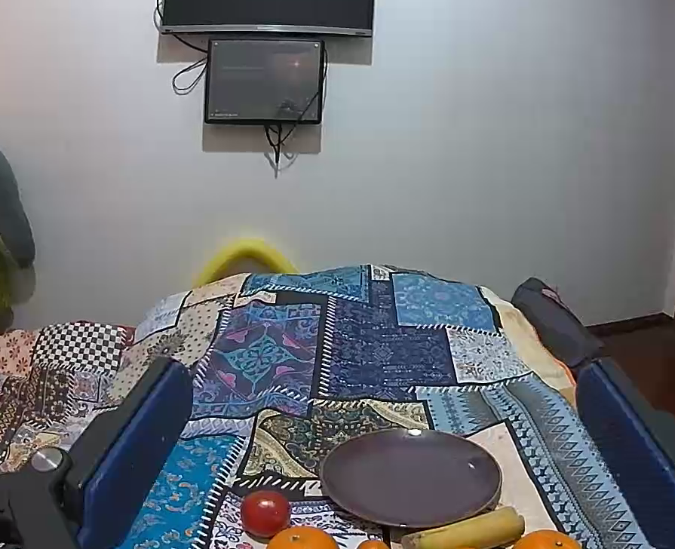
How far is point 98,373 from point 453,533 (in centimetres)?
85.7

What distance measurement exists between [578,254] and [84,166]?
206.2 centimetres

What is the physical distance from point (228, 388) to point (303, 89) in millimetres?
1088

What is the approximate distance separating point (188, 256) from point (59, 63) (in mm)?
876

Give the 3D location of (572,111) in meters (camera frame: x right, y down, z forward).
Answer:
(0.983, -0.677, 1.681)

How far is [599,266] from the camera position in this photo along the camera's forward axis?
6.345ft

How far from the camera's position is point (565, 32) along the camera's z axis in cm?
157.2

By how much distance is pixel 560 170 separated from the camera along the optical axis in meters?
1.752

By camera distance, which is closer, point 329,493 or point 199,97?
point 329,493

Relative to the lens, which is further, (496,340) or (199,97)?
(199,97)

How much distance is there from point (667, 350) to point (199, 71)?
2.413 metres

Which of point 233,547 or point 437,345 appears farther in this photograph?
point 437,345

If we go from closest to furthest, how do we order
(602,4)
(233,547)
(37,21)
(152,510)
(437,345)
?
(233,547) → (152,510) → (437,345) → (37,21) → (602,4)

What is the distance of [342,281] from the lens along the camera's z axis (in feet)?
3.071

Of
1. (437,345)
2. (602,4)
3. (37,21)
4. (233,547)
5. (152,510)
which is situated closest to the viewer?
(233,547)

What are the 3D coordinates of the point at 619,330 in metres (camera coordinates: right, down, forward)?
(1.425, 0.320, 2.048)

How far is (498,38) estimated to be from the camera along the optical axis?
60.89 inches

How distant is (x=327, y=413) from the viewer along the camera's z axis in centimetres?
62.6

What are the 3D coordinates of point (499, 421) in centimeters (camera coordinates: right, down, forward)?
(20.2, 19.2, 54.7)

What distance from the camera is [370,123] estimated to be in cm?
158.0

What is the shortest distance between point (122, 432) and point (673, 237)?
2.625m

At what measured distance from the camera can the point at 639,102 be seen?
171.7 centimetres

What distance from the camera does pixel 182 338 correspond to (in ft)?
2.662
